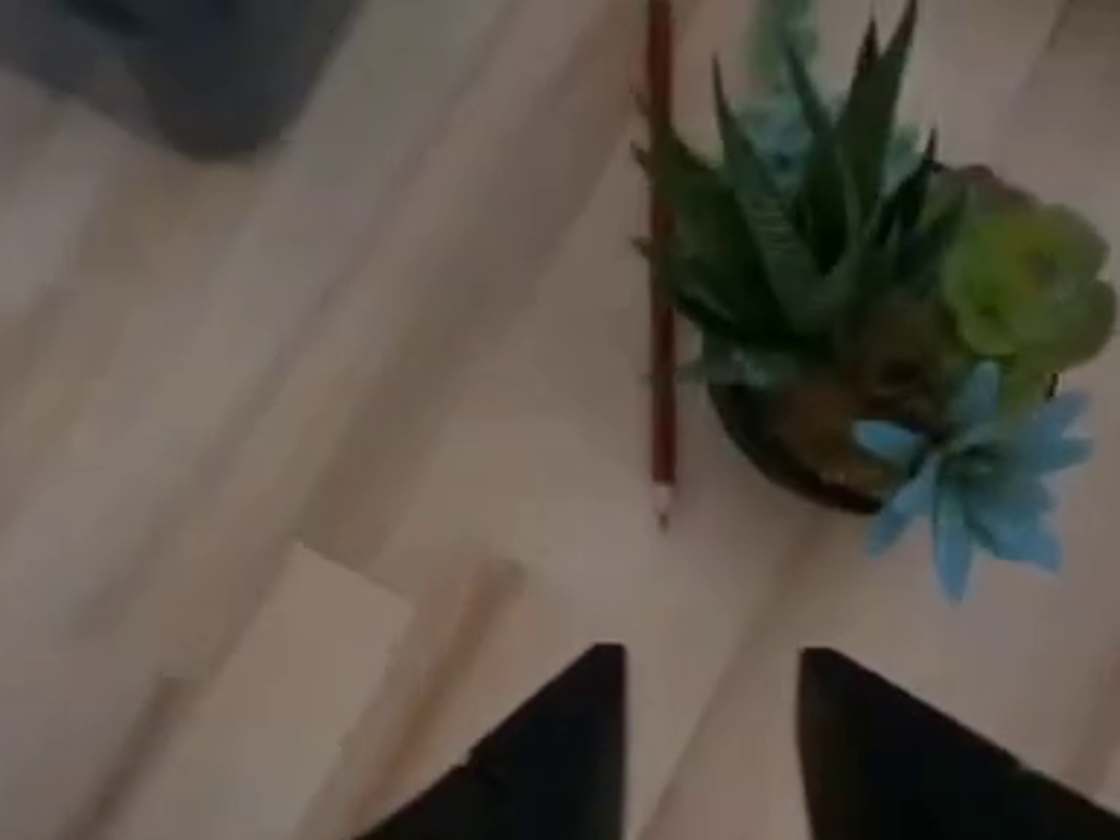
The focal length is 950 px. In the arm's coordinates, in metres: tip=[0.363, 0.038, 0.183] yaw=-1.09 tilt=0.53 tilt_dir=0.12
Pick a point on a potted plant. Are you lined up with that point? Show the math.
Potted plant: pixel (893, 293)
Where the gripper would land: (547, 682)
Offset right in the image: about 0.062 m
Offset up in the image: about 0.085 m
Image right, in the arm's axes = (cos(yaw), sin(yaw)) = (cos(-1.09), sin(-1.09)) = (0.462, -0.887)
Image up, in the arm's axes = (-sin(yaw), cos(yaw)) = (0.887, 0.462)
Move = offset right * image right + offset up * image up = 0.062 * (0.462, -0.887) + 0.085 * (0.887, 0.462) = (0.104, -0.016) m
Goal = tip + move = (0.363, 0.038) + (0.104, -0.016) = (0.467, 0.022) m
Length of the move = sqrt(0.104^2 + (-0.016)^2) = 0.105 m
Lined up (within 0.02 m)? 0.105 >= 0.02, so no
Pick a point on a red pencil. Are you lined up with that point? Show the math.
Red pencil: pixel (660, 48)
Where the gripper would land: (547, 682)
Offset right in the image: about 0.033 m
Offset up in the image: about 0.205 m
Image right, in the arm's axes = (cos(yaw), sin(yaw)) = (cos(-1.09), sin(-1.09)) = (0.462, -0.887)
Image up, in the arm's axes = (-sin(yaw), cos(yaw)) = (0.887, 0.462)
Move = offset right * image right + offset up * image up = 0.033 * (0.462, -0.887) + 0.205 * (0.887, 0.462) = (0.197, 0.065) m
Goal = tip + move = (0.363, 0.038) + (0.197, 0.065) = (0.560, 0.103) m
Length of the move = sqrt(0.197^2 + 0.065^2) = 0.207 m
Lined up (within 0.02 m)? 0.207 >= 0.02, so no
